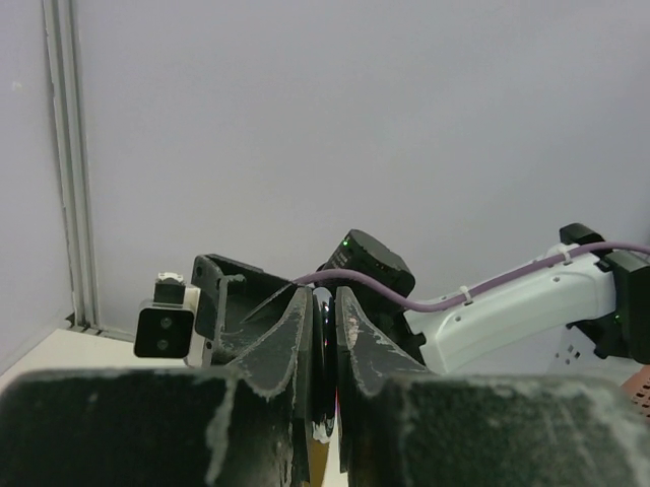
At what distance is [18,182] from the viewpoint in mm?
605

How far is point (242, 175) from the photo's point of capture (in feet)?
2.252

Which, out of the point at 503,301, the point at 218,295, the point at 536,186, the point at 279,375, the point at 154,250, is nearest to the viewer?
the point at 279,375

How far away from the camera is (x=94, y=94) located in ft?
2.135

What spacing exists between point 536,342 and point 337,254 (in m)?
0.628

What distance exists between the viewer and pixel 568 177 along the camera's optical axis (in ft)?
2.127

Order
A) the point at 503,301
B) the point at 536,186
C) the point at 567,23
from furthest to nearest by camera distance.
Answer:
the point at 536,186, the point at 567,23, the point at 503,301

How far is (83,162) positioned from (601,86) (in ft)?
2.809

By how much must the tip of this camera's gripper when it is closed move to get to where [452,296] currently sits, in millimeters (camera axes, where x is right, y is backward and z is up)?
(117, -224, -32)

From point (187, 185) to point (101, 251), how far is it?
236 millimetres

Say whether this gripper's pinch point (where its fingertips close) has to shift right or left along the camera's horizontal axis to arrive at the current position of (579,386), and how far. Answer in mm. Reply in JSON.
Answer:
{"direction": "right", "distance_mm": 24}

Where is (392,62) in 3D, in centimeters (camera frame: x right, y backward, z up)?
(9.3, -60.1, 27.5)

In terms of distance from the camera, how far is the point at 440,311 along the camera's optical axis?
0.366 m

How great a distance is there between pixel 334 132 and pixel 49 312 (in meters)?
0.625

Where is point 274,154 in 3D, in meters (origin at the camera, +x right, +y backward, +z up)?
(-0.096, -0.669, 0.149)

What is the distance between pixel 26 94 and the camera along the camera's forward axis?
1.936 ft

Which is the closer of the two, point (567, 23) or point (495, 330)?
point (495, 330)

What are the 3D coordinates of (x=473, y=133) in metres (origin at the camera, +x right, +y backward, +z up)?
(0.228, -0.632, 0.175)

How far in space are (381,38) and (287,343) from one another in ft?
1.979

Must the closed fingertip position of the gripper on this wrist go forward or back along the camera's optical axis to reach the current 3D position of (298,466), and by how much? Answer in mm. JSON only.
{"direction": "back", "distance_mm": 71}

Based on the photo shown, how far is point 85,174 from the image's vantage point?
27.56 inches

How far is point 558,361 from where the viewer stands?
0.435 meters

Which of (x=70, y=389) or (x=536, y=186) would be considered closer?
(x=70, y=389)

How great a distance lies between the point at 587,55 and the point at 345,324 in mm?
676

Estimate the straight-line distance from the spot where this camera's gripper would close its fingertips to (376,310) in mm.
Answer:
189

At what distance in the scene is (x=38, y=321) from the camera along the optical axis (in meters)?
0.707
